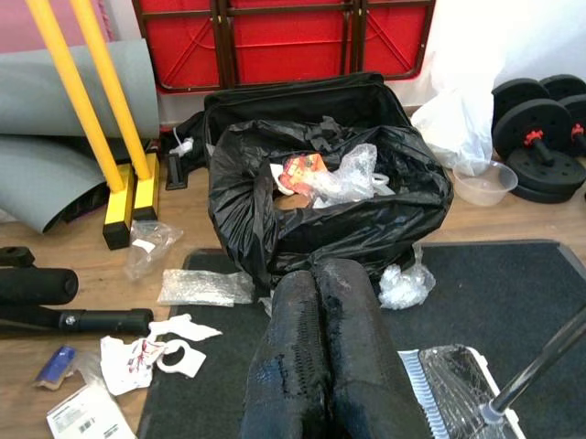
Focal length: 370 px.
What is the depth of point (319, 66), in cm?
118.2
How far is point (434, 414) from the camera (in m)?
0.59
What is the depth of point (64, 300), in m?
0.59
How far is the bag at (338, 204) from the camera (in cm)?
75.7
